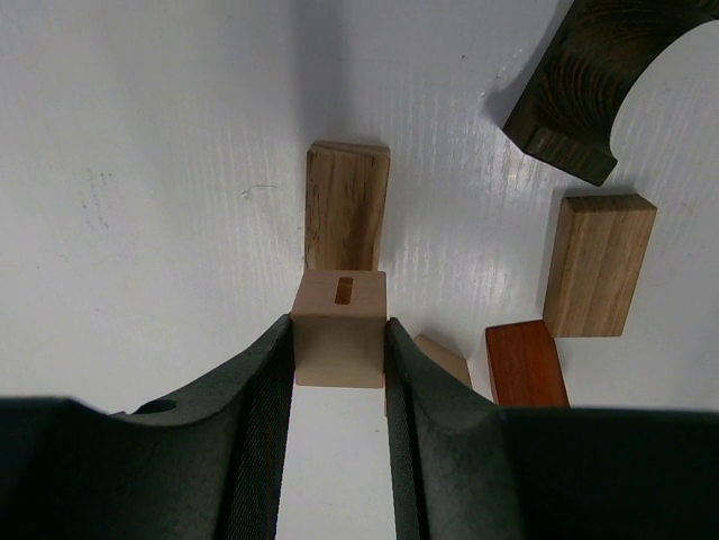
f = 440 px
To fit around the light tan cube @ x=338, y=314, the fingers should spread 0.028 m.
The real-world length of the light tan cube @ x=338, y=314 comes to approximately 0.039 m.
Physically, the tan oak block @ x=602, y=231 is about 0.059 m in length.
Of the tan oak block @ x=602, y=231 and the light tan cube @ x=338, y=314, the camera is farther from the tan oak block.
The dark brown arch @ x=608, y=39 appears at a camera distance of 0.129 m.
